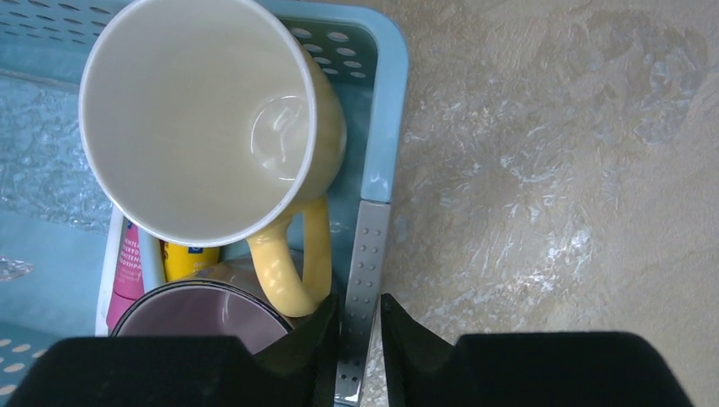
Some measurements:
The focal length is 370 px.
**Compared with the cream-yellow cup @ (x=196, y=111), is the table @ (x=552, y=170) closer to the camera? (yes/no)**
no

